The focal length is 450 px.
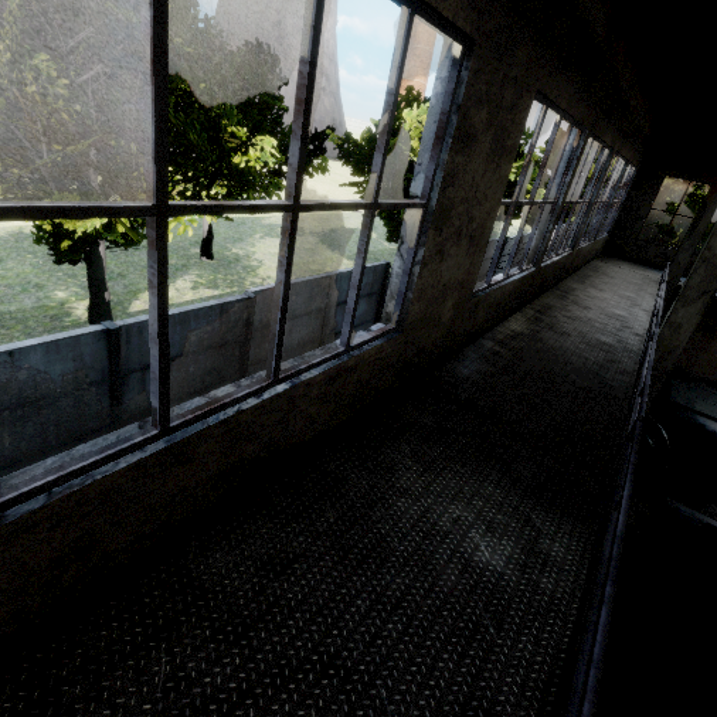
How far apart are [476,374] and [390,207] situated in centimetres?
336

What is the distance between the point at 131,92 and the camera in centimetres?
1070

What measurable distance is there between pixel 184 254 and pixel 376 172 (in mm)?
21525

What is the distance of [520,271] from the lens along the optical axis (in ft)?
28.0

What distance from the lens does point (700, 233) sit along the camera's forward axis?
49.3 ft

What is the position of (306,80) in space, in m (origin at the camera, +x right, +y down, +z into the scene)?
(-0.28, -1.54, 2.53)

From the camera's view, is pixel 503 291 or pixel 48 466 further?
pixel 503 291

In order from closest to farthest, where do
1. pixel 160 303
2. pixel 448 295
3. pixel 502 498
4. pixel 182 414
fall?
pixel 160 303
pixel 182 414
pixel 502 498
pixel 448 295

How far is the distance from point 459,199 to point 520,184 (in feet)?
7.68

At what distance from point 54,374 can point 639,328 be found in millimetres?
11508

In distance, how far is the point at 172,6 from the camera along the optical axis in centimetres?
1149

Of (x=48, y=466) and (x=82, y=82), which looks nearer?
(x=48, y=466)

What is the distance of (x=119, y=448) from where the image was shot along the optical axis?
8.20ft

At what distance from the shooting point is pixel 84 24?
481 inches

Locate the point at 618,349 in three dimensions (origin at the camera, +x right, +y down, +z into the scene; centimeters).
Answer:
(505, -18, 861)

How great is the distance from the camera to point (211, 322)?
29.1ft

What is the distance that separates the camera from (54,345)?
260 inches

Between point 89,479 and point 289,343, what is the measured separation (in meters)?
9.20

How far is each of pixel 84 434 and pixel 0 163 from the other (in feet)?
26.5

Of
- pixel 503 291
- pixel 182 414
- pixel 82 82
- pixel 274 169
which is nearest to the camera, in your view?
pixel 182 414

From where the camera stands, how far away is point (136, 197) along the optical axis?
36.6 feet

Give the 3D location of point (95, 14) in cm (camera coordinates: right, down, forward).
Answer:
(-580, -760, 1036)

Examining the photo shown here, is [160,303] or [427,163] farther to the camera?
[427,163]
